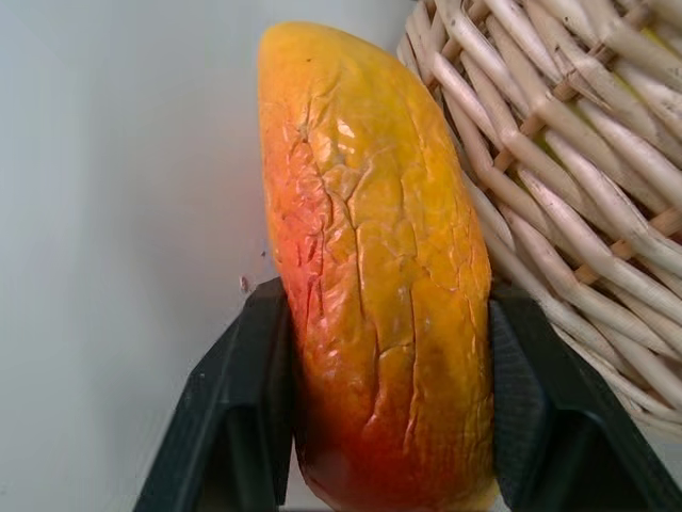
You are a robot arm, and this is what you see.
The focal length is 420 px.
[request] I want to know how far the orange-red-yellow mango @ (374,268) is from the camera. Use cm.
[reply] 6.7 cm
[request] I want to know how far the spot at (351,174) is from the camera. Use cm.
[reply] 7.1 cm
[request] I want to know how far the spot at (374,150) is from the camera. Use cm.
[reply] 7.3 cm
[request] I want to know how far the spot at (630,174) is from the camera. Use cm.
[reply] 7.5 cm
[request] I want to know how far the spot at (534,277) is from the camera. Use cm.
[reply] 9.1 cm
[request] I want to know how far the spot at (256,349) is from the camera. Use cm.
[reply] 6.4 cm
